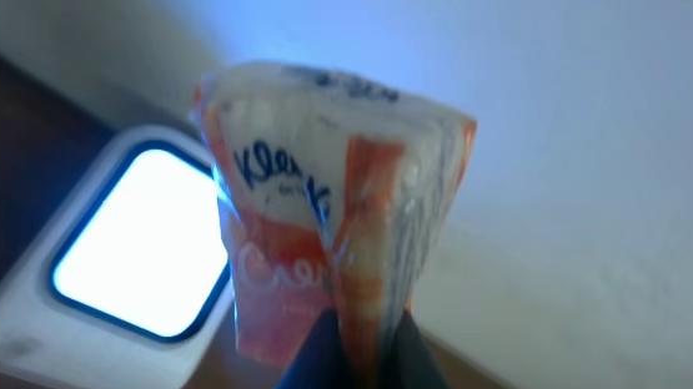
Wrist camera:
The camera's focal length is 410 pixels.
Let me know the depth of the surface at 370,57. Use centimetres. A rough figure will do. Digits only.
18
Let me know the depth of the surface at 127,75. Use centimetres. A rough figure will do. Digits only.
24
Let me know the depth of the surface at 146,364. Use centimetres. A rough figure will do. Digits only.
19
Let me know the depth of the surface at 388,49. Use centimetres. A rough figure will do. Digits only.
18
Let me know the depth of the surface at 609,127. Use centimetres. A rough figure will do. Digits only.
17
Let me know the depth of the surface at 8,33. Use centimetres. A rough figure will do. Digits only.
24
